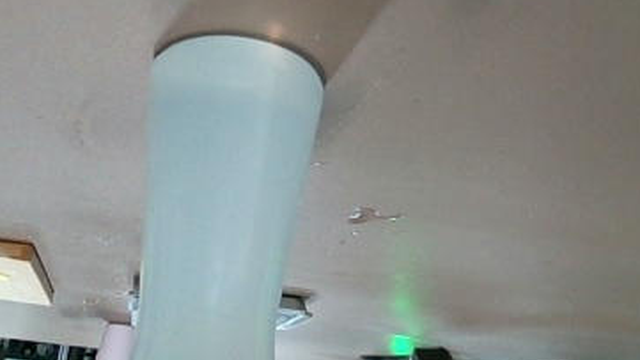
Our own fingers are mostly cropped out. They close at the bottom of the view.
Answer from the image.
[request] fingers to the bottle @ (217,282) how far
A) 0.10m
B) 0.06m
C) 0.04m
[reply] B
